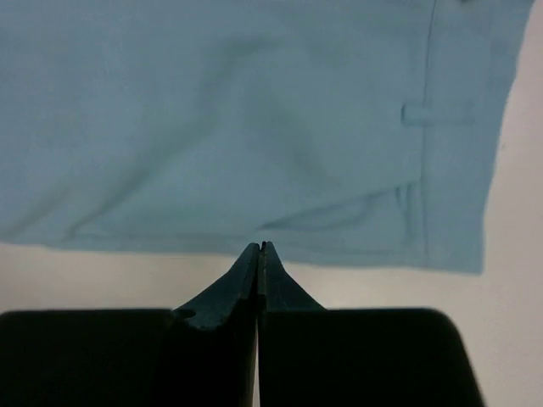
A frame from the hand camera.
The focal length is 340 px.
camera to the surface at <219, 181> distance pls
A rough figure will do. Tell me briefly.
About 270 millimetres.
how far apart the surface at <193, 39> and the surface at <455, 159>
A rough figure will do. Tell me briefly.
Straight line: 221 millimetres.
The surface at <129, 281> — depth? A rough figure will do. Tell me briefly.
Somewhere near 287 millimetres.
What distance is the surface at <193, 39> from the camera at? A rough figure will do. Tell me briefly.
Somewhere near 256 millimetres.
